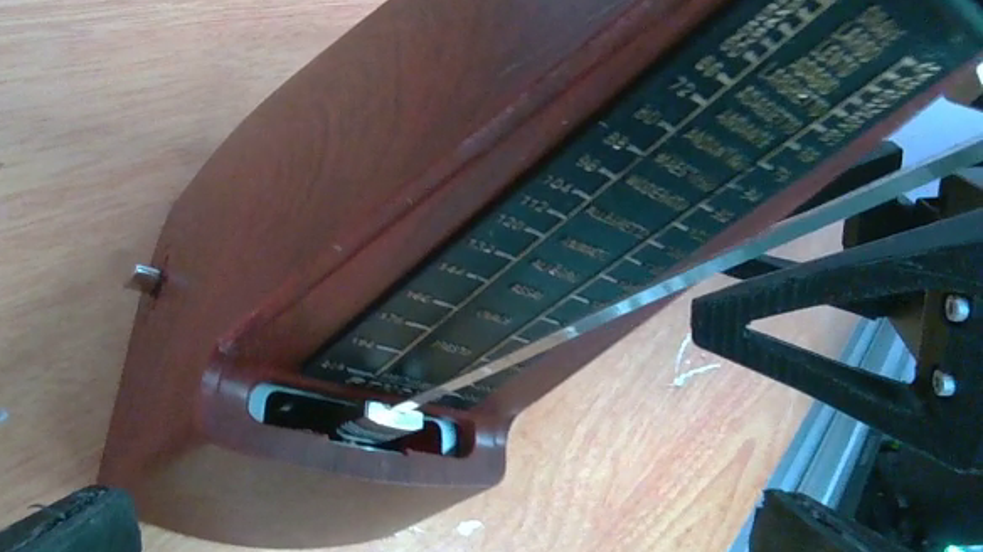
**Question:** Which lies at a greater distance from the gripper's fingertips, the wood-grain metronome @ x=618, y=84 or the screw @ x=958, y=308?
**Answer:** the screw

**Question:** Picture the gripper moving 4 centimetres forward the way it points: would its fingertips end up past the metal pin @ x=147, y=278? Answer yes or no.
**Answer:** no

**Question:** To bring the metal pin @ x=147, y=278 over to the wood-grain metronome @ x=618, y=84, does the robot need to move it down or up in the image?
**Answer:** up

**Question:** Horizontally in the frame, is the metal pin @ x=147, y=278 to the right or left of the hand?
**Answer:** left

